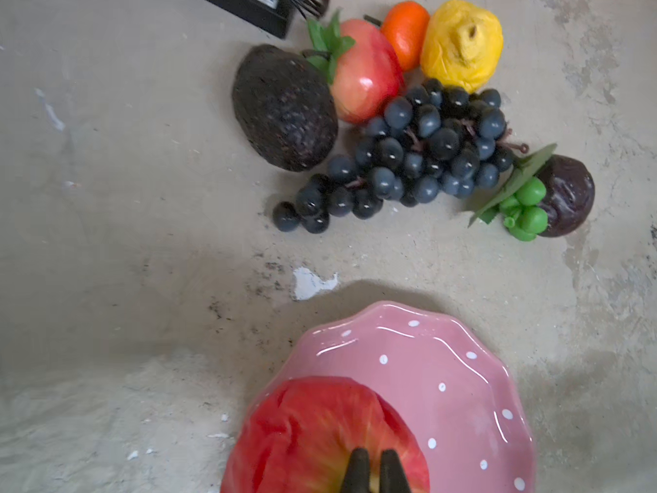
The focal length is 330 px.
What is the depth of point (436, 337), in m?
0.23
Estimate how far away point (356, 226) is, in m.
0.24
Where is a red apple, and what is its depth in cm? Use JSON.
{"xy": [370, 77], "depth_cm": 21.1}
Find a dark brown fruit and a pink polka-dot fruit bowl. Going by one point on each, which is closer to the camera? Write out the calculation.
Dark brown fruit: pixel (282, 100), depth ≈ 17.8 cm
Pink polka-dot fruit bowl: pixel (409, 351), depth ≈ 22.5 cm
Compare the depths: 17.8 < 22.5
Closer: dark brown fruit
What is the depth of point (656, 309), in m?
0.33
